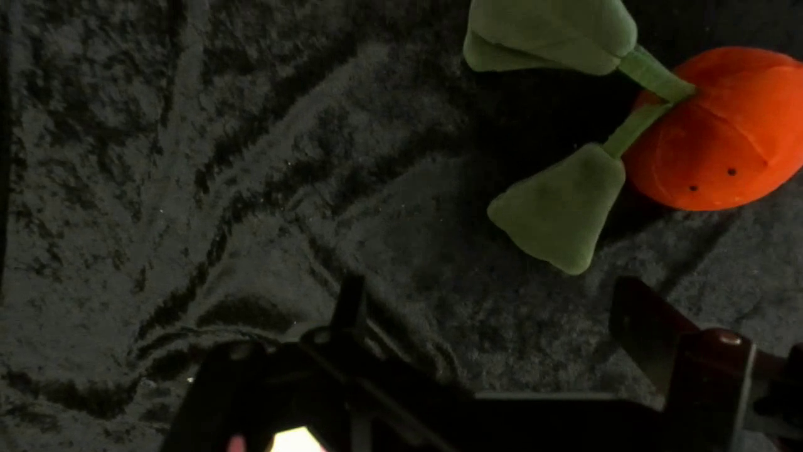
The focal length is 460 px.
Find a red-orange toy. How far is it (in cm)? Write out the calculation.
Location: (722, 132)
Edge pixels: (712, 49), (712, 210)
Apparent size = 210 − 49 = 161 px
Physical size ≈ 7.6 cm
Distance = focal length × physical size ÷ apparent size = 460 × 7.6 ÷ 161 = 21.7 cm
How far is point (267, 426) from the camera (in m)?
0.112
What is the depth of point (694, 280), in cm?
28.6
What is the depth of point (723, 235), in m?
0.279
